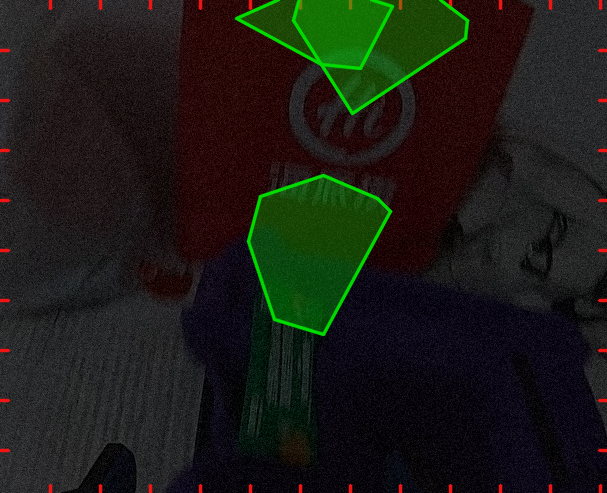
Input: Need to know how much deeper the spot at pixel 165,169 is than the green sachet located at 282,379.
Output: It's 94 mm deeper.
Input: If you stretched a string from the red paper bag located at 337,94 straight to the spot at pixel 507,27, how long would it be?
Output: It's about 134 mm.
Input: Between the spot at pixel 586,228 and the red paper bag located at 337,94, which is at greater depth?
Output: It would be the spot at pixel 586,228.
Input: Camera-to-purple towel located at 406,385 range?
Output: 302 mm, roughly.
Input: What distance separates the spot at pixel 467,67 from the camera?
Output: The camera is 262 mm from the spot at pixel 467,67.
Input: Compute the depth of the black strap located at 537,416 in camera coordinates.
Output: Close to 310 mm.
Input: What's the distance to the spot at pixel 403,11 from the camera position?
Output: 235 mm, roughly.
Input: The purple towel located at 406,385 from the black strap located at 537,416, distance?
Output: Roughly 135 mm.
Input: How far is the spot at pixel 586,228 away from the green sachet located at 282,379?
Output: Looks like 311 mm.
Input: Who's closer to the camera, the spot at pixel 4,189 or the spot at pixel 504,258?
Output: Pretty sure it's the spot at pixel 4,189.
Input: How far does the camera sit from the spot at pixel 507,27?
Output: Approximately 244 mm.
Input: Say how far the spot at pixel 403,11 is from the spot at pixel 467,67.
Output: About 60 mm apart.
